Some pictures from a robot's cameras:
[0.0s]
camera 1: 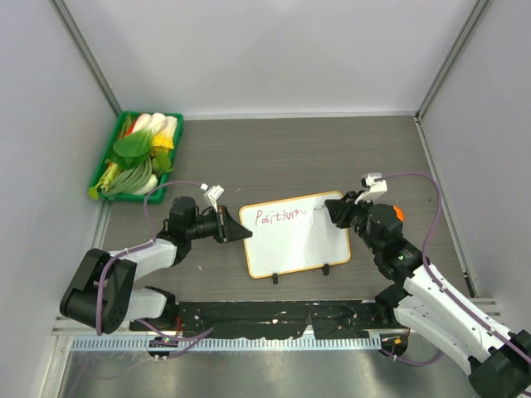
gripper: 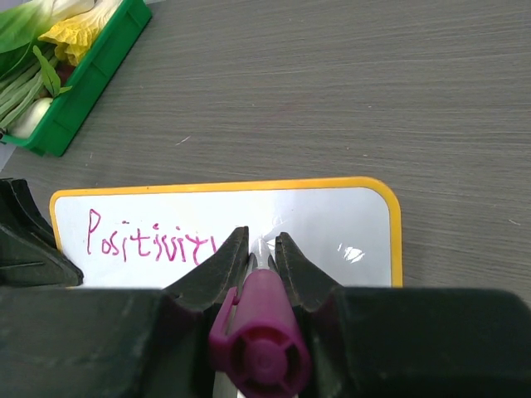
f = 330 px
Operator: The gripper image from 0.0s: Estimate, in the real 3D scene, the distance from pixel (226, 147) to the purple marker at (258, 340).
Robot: about 38.1 centimetres
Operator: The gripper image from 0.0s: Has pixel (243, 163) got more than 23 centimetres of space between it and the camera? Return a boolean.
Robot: true
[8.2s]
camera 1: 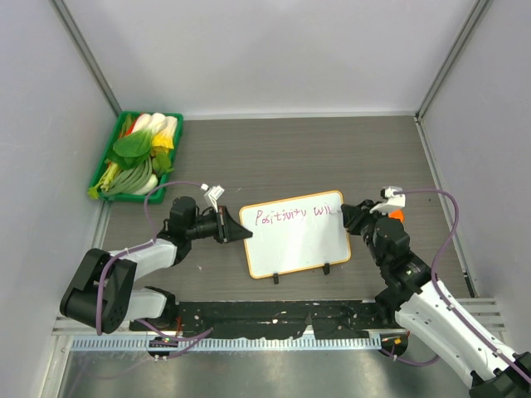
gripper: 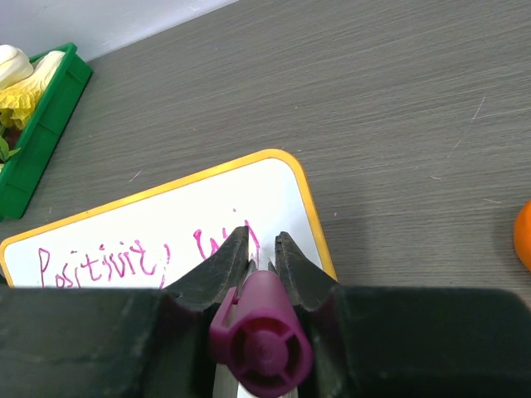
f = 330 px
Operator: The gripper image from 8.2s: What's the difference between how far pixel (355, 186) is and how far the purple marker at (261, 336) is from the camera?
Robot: about 26.4 centimetres
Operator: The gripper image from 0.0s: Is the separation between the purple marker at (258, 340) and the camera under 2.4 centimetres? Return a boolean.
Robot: false
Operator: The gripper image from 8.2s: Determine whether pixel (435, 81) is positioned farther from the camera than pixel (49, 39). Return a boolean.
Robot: false
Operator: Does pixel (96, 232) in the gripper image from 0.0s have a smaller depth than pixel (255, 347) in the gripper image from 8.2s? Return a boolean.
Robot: false
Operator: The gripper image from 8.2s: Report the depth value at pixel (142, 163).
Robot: about 48.0 centimetres
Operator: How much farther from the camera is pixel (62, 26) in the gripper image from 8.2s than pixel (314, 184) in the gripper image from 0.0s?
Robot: 48.2 centimetres
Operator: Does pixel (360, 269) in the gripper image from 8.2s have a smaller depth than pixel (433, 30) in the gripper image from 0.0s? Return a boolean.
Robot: true
